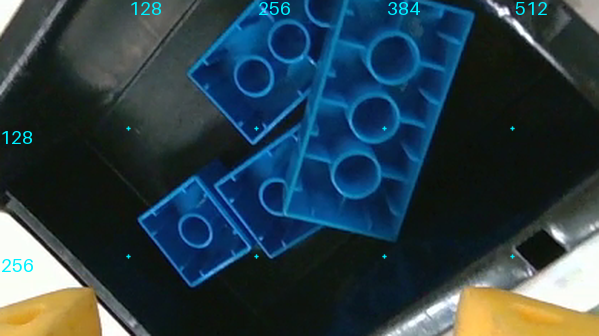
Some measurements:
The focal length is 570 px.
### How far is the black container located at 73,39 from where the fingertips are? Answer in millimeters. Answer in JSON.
{"result_mm": 90}

